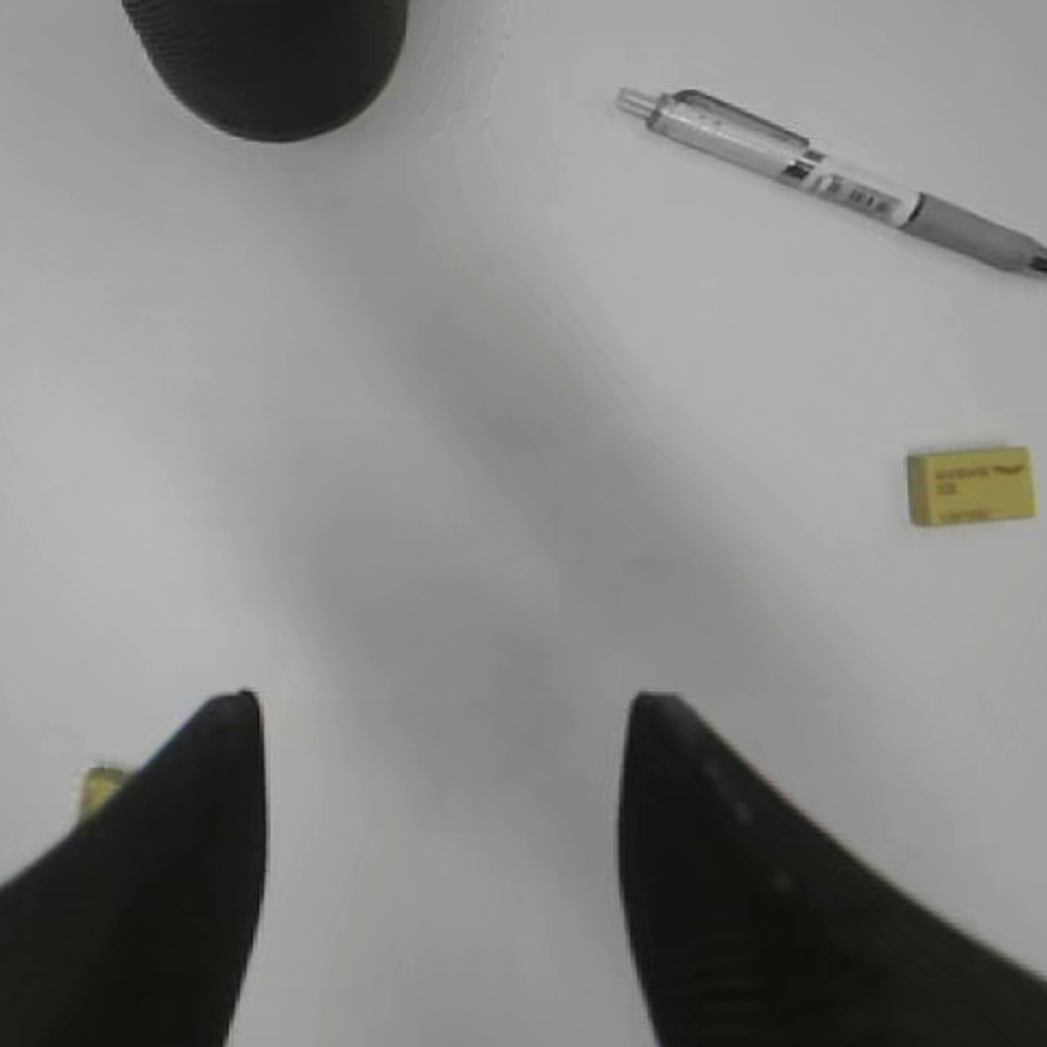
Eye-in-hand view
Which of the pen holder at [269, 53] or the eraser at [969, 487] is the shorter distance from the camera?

The pen holder.

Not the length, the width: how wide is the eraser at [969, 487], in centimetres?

2.1 cm.

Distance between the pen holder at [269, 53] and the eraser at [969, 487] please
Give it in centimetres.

23.0 cm.

